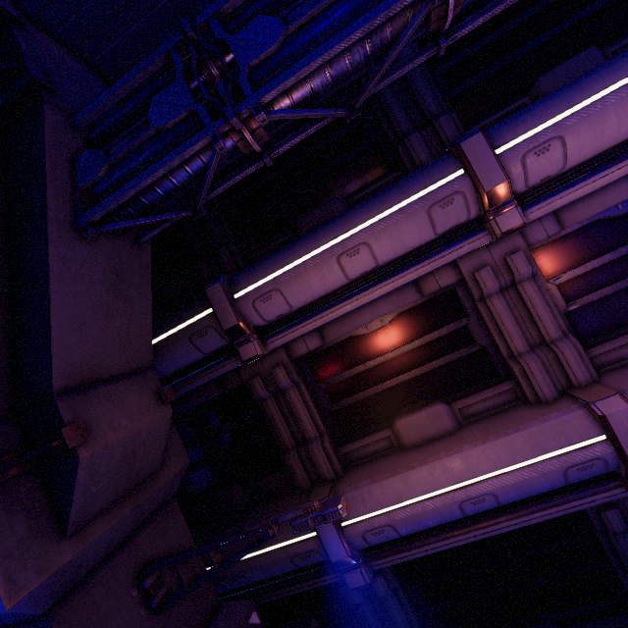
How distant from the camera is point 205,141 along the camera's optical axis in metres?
3.47

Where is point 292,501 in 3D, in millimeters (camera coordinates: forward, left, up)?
(6477, 435, -3876)

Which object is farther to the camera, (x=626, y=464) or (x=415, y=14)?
(x=626, y=464)

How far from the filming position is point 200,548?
14.1 feet

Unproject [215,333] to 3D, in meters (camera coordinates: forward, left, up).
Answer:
(6.23, 1.96, -0.38)

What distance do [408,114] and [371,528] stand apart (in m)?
7.80

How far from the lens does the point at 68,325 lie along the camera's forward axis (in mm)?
3787

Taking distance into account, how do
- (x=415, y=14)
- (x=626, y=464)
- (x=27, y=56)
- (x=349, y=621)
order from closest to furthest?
1. (x=415, y=14)
2. (x=27, y=56)
3. (x=626, y=464)
4. (x=349, y=621)

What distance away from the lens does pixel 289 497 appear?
6750 mm

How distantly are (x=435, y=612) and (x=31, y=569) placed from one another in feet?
24.7

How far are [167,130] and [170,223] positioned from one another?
1277mm

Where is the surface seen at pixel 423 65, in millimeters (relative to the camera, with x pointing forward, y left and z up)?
(6031, -2102, 4778)

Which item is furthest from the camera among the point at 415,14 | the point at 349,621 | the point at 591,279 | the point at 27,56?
the point at 349,621

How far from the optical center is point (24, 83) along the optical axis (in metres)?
3.42

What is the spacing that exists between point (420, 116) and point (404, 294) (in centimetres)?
346

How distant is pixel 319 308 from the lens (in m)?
6.16

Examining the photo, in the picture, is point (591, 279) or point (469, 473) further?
point (591, 279)

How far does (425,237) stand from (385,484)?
14.7ft

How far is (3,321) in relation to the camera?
11.9 ft

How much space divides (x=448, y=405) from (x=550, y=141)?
479cm

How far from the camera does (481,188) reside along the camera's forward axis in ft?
16.3

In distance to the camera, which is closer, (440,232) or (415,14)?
(415,14)

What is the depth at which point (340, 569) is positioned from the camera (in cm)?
589
